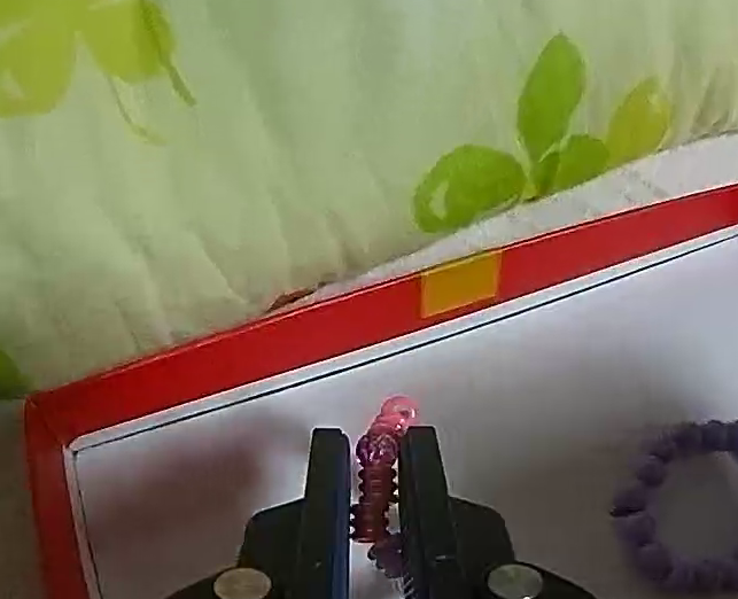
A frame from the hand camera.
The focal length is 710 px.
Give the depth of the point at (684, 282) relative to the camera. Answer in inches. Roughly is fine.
Close to 9 in.

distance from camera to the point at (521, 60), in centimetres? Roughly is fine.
21 cm from the camera.

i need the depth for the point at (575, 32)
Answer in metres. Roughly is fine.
Around 0.22 m.

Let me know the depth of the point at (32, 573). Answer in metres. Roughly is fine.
0.17 m from the camera.

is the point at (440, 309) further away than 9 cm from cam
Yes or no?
Yes

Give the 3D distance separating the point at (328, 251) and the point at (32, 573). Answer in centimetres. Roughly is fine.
Close to 13 cm.

